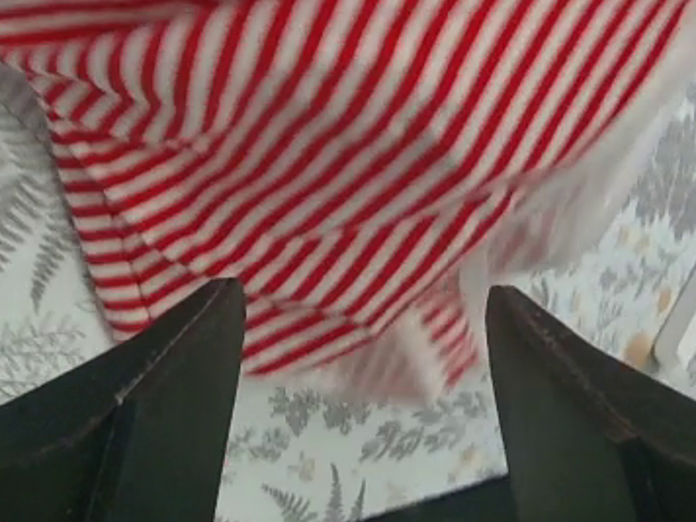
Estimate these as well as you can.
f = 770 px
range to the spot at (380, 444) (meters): 0.432
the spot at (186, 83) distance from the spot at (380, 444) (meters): 0.277
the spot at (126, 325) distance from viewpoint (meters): 0.313
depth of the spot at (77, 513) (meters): 0.070
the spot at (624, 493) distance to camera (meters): 0.071
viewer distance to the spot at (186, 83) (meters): 0.207
